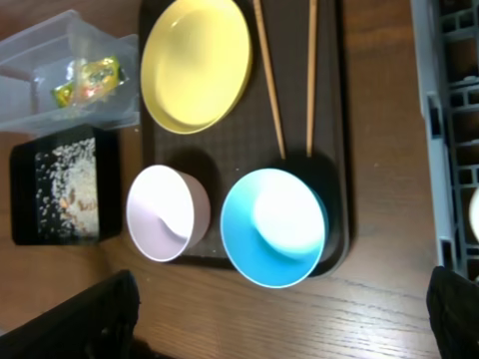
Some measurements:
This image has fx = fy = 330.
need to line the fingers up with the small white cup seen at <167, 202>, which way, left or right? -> left
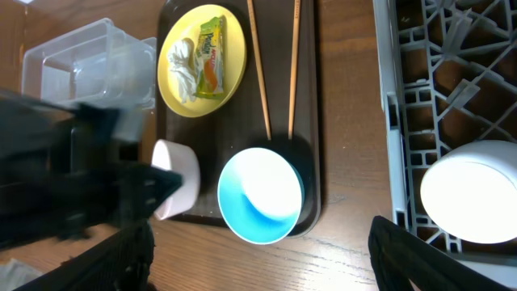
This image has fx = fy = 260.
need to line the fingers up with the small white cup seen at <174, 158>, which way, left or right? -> left
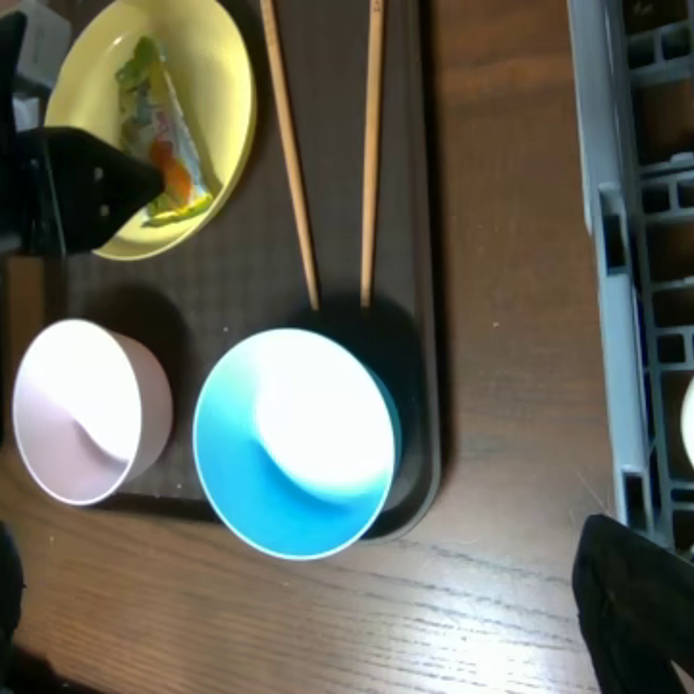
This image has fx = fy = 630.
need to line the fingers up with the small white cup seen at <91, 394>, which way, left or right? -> left
